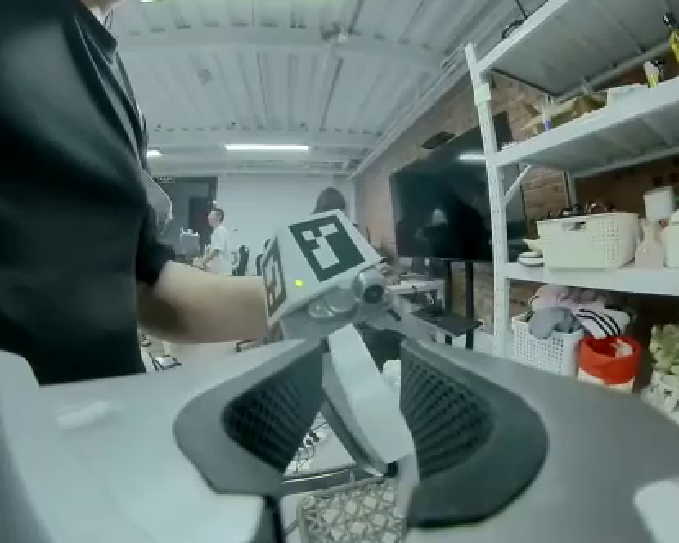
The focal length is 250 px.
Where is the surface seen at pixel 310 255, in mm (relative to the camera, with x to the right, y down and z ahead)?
(-22, -11, 185)

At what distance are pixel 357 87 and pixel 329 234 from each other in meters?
2.848

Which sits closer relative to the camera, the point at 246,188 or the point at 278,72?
the point at 278,72

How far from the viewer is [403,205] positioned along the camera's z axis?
70.49 inches

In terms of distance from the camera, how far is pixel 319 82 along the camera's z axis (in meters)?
2.082

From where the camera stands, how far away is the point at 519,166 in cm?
82.6

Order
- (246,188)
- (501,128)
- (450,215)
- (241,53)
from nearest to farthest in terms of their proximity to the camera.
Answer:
(501,128), (450,215), (241,53), (246,188)

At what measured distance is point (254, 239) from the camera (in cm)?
472.3

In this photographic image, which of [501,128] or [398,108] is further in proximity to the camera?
[398,108]

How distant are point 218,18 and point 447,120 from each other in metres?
2.114

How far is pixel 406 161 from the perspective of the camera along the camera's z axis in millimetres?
2702

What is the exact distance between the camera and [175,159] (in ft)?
11.702

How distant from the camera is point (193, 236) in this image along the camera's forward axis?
3068mm

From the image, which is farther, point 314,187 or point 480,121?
point 314,187

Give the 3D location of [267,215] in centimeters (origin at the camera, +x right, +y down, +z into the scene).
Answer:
(-144.1, -108.3, 474.9)

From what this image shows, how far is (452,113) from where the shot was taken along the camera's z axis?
173.4 centimetres

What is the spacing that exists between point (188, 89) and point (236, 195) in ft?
8.568

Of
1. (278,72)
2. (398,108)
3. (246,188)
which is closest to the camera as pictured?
(278,72)

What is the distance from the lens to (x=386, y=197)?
11.098 feet

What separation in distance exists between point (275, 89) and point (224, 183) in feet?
9.357

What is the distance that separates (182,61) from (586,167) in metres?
3.129

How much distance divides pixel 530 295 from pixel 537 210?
1.724 ft

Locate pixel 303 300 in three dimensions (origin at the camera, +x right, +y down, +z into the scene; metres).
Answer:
(-0.025, 0.020, 0.172)
